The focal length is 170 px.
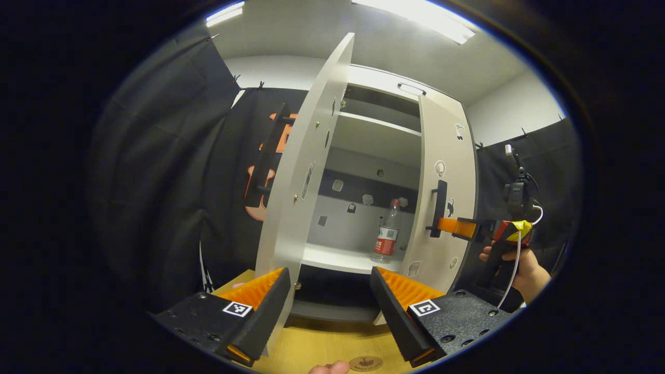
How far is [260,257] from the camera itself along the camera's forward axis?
126mm

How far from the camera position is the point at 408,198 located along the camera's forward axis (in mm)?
666

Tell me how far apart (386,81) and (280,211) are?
1.980 feet

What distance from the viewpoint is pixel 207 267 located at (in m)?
0.617

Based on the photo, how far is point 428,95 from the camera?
1.454 ft

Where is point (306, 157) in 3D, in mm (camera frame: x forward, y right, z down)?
(176, -27, -39)

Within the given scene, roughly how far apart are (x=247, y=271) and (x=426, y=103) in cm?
114.1

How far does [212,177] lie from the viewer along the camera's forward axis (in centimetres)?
68.3

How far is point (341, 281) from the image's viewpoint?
62.0cm

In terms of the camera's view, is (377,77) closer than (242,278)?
Yes

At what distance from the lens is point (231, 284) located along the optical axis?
55.6cm

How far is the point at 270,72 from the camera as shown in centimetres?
97.5

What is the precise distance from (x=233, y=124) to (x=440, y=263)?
1161 mm

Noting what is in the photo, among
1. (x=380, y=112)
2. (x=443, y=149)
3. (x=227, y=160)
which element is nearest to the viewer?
(x=443, y=149)

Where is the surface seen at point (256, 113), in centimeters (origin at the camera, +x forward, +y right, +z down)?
(84.6, -45.9, -52.4)

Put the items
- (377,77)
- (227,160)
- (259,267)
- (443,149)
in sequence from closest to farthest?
(259,267)
(443,149)
(377,77)
(227,160)

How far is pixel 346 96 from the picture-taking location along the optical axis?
1.710 ft

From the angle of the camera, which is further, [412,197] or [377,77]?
[412,197]

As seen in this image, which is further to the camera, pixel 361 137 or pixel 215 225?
pixel 215 225

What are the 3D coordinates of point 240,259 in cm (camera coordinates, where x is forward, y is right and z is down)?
(72.5, -48.9, 43.5)

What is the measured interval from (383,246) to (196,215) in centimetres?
82.7

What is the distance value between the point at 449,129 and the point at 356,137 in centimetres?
32.6

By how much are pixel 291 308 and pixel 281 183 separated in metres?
0.473
